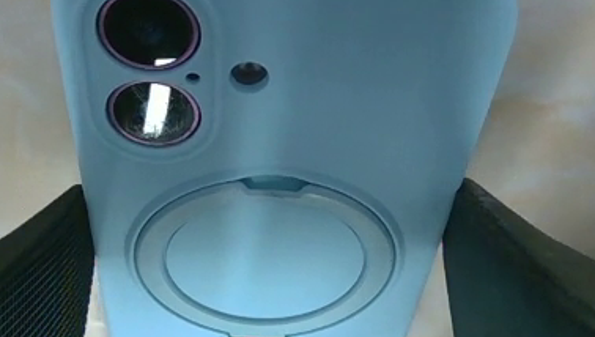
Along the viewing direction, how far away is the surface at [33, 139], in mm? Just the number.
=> 153
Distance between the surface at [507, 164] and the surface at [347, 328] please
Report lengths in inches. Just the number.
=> 2.2
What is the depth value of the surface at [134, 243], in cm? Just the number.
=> 14.4
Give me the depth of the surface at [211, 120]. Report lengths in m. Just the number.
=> 0.122
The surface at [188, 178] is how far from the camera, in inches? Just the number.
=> 5.2
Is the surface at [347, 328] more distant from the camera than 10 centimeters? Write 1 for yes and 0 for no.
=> 1
